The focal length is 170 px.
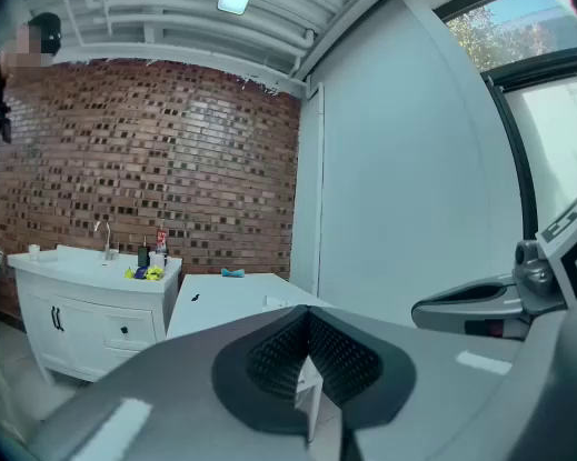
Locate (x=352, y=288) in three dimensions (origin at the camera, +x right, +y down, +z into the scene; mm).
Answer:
(325, 300, 796)

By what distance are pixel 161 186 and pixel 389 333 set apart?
1.368m

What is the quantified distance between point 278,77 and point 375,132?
1.349 m

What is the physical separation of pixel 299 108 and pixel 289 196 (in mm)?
962

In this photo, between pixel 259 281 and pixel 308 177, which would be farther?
pixel 308 177

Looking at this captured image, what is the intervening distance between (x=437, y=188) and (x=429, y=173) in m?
0.067

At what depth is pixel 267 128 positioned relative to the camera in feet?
4.380

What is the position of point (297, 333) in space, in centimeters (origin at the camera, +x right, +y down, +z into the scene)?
(0.4, 6.0, 8.9)

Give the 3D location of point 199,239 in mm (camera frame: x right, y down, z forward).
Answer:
(-624, 65, 1124)

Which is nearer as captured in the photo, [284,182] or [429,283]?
[429,283]

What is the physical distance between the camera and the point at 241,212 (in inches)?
49.27

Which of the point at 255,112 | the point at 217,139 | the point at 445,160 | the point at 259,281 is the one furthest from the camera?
the point at 255,112

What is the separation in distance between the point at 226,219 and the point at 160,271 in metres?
0.579

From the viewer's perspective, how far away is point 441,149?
428mm

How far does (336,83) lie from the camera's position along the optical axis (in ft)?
3.281

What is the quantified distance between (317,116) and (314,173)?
0.531 m

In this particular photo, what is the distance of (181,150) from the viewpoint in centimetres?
105.6

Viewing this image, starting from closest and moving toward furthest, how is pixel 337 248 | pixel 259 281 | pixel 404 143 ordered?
pixel 404 143, pixel 337 248, pixel 259 281

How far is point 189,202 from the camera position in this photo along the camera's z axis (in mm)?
1094

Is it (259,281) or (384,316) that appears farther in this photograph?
(259,281)

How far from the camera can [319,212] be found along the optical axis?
41.99 inches

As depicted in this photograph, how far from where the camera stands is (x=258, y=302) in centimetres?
67.5

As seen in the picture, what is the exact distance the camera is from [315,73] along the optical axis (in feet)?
4.265
